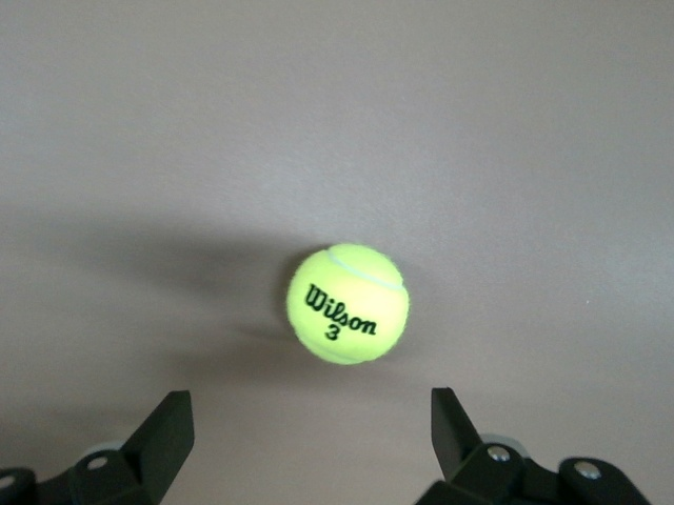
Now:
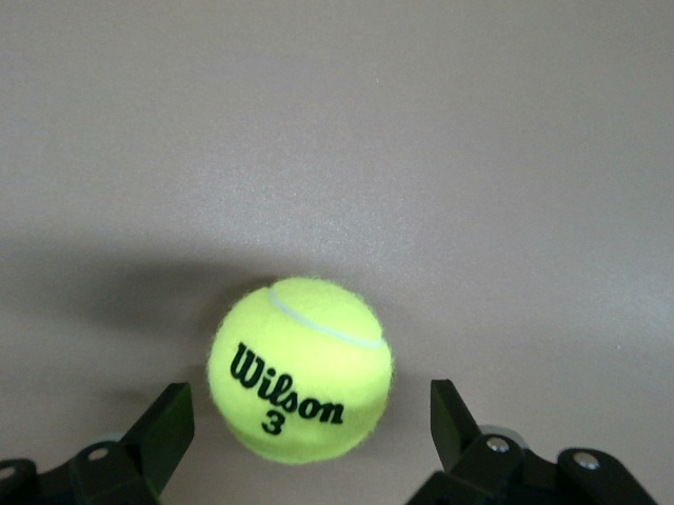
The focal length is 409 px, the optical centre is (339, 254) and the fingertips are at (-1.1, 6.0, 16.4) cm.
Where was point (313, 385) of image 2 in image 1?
[357, 310]
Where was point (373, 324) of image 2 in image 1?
[396, 275]
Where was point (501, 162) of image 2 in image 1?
[500, 158]
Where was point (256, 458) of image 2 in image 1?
[317, 361]
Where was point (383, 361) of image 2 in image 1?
[403, 299]
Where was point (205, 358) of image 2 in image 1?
[285, 295]
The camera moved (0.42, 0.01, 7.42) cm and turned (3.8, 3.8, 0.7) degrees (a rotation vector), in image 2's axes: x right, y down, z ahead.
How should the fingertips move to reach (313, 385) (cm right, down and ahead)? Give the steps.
Same point in image 1: (357, 310)
Lens distortion: small
Without the rotation = (357, 310) rotated by (-3.8, -3.8, -0.7) degrees = (331, 338)
Disparity in y = 338 - 385 = -47 px
Pixels from centre = 338 - 254 = 84 px
Depth = (focal length * move down - pixels from centre * move ahead) / disparity = (409 * 0.01 - 84 * 7.42) / (-47) = (4.09 - 623.28) / (-47) = -619.19 / (-47) = 13.2 cm
Right of the camera = (x - centre x) * depth / focal length = (313 - 339) * 13.2 / 409 = -0.8 cm
Down from the camera = (y - centre y) * depth / focal length = (385 - 254) * 13.2 / 409 = 4.2 cm
From the fingertips = (right, down, depth) - fingertips = (-0.8, 4.2, 13.2) - (-1.1, 6.0, 16.4) = (0.3, -1.8, -3.2) cm
Between the fingers? no
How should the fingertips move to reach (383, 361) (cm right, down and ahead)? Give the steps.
Same point in image 1: (403, 299)
Lens distortion: small
Without the rotation = (403, 299) rotated by (-3.8, -3.8, -0.7) degrees = (377, 326)
Disparity in y = 326 - 361 = -35 px
Pixels from centre = 326 - 254 = 72 px
Depth = (focal length * move down - pixels from centre * move ahead) / disparity = (409 * 0.01 - 72 * 7.42) / (-35) = (4.09 - 534.24) / (-35) = -530.15 / (-35) = 15.1 cm
Right of the camera = (x - centre x) * depth / focal length = (383 - 339) * 15.1 / 409 = 1.6 cm
Down from the camera = (y - centre y) * depth / focal length = (361 - 254) * 15.1 / 409 = 4.0 cm
From the fingertips = (right, down, depth) - fingertips = (1.6, 4.0, 15.1) - (-1.1, 6.0, 16.4) = (2.7, -2.0, -1.3) cm
Between the fingers? no
